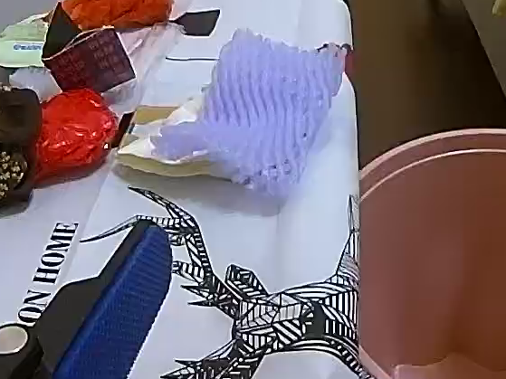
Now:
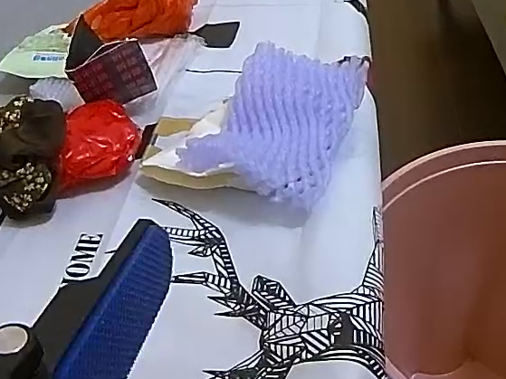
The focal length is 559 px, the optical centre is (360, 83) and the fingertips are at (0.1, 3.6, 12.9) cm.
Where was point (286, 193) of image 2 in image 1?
[260, 181]
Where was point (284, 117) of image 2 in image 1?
[261, 104]
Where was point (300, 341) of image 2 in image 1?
[272, 331]
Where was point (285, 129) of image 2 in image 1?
[261, 116]
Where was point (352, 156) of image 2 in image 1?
[329, 143]
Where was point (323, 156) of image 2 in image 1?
[299, 143]
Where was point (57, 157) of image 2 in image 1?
[33, 146]
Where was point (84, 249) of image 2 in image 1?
[60, 238]
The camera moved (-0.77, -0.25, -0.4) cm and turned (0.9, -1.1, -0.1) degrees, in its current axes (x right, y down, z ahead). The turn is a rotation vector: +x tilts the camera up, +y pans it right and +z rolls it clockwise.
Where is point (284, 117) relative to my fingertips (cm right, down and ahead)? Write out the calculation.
In image 1: (261, 104)
Lens distortion: too large to triangulate
Depth by eye: about 35.2 cm
Right of the camera = (x - centre x) * depth / focal length = (284 - 360) * 35.2 / 559 = -4.8 cm
Down from the camera = (y - centre y) * depth / focal length = (117 - 83) * 35.2 / 559 = 2.1 cm
Offset = (right, down, depth) - fingertips = (-4.8, 2.1, 35.2) - (0.1, 3.6, 12.9) = (-4.9, -1.5, 22.3) cm
Between the fingers? no
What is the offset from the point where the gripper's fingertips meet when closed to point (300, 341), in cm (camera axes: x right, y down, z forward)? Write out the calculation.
In image 1: (272, 331)
Lens distortion: too large to triangulate
Depth by eye: about 23.0 cm
Right of the camera: about -2.7 cm
Down from the camera: about 11.6 cm
Offset = (right, down, depth) - fingertips = (-2.7, 11.6, 23.0) - (0.1, 3.6, 12.9) = (-2.8, 8.0, 10.1) cm
Between the fingers? no
